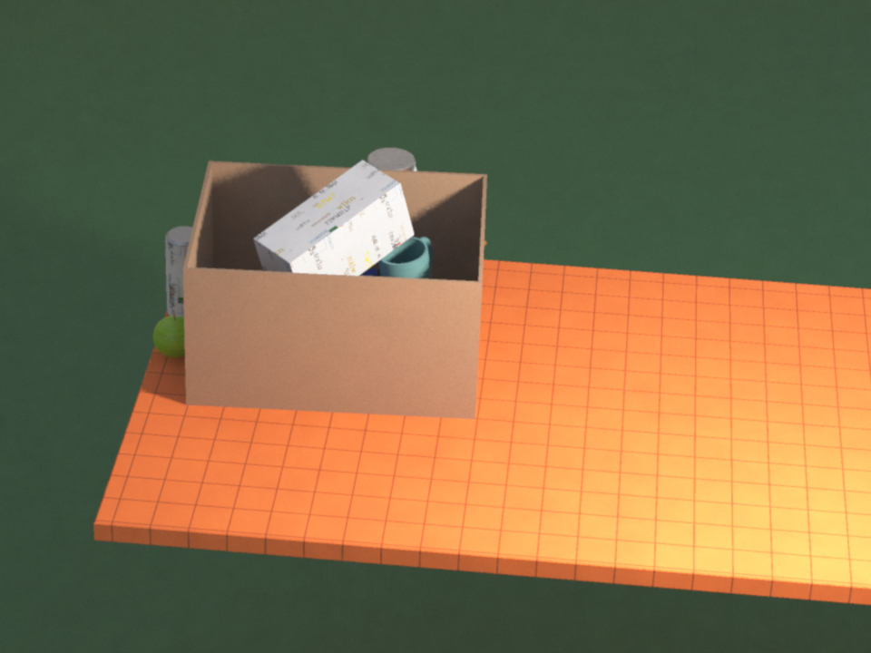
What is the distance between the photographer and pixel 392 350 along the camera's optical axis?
11.279 ft

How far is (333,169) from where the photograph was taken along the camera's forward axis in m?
3.627

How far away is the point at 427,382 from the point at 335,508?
25.3 cm

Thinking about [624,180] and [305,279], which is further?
[624,180]

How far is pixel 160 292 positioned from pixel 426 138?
2.866 ft

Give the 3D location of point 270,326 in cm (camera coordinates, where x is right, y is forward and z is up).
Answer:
(-22.3, 342.4, 0.1)

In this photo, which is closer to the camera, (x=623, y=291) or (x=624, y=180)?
(x=623, y=291)

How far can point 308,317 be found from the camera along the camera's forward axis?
341.5 cm

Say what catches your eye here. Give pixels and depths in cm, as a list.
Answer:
- box (339,227): 341.6 cm

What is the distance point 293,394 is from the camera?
348.3 cm

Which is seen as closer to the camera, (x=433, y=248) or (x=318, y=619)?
(x=433, y=248)

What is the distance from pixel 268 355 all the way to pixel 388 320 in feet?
0.576

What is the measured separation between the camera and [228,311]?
11.202 ft

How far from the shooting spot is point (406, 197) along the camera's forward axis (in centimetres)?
364.8

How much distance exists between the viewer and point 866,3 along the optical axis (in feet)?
20.954

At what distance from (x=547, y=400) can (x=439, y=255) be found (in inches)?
11.86

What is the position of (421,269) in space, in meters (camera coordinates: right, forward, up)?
(-0.019, 3.502, 0.078)

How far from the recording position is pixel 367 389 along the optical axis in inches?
136.76
